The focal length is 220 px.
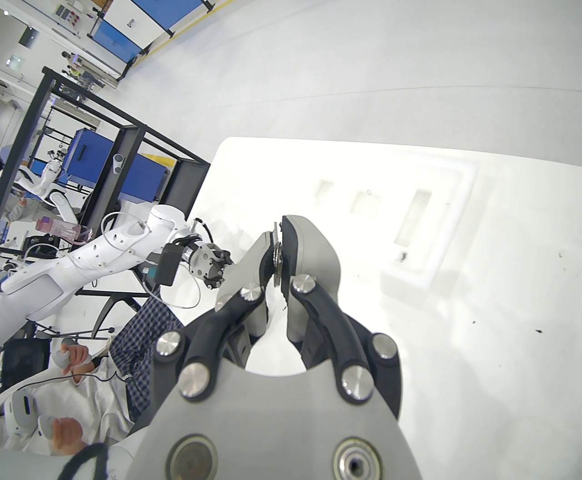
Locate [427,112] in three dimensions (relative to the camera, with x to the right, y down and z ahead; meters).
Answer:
(0.675, -0.559, 0.987)

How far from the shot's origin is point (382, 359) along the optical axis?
6.5 centimetres

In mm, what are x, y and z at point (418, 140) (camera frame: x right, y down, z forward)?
(619, -421, 981)

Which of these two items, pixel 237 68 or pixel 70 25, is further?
pixel 70 25

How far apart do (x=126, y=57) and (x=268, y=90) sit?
474.5cm

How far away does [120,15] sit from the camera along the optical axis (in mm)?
3233

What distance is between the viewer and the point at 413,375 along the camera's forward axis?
0.313 m

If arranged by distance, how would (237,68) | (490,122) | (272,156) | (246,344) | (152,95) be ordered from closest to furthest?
(246,344) → (272,156) → (490,122) → (237,68) → (152,95)

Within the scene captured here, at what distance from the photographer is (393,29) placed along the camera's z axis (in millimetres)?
1192

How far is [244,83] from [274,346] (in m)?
2.119

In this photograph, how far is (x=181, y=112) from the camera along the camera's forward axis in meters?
2.458

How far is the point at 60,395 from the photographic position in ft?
2.031

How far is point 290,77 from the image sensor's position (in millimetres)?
1571

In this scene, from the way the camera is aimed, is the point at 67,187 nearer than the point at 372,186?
No

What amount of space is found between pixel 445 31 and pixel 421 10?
25.2 centimetres

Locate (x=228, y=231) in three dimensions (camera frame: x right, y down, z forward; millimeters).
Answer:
(-162, 3, 616)

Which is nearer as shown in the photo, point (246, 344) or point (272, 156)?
point (246, 344)

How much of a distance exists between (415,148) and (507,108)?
891 millimetres

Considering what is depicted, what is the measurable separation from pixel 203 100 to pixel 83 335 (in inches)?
98.22

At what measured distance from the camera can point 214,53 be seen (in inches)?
95.30

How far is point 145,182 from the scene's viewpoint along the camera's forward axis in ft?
6.699

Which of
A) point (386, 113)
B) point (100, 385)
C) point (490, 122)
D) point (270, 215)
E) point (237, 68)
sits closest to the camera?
point (270, 215)

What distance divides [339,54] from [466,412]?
178.8cm
